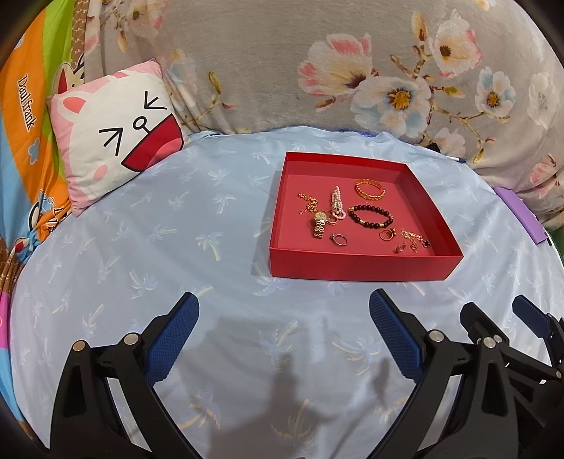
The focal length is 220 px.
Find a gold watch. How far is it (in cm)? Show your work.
Position in the image: (320, 217)
Endpoints: (320, 238), (321, 211)
Size in the image = sqrt((321 - 320)^2 + (238 - 211)^2) = 27 px
True size ≈ 3.8 cm
Depth = focal length * true size / size in the image = 220 * 3.8 / 27 = 31.0 cm
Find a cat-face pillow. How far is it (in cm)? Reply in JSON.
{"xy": [116, 125], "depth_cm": 33.7}
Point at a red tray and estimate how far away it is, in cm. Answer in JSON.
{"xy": [298, 255], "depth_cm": 21.6}
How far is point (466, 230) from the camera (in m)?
0.30
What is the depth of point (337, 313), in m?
0.21
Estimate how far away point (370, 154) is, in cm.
44.3
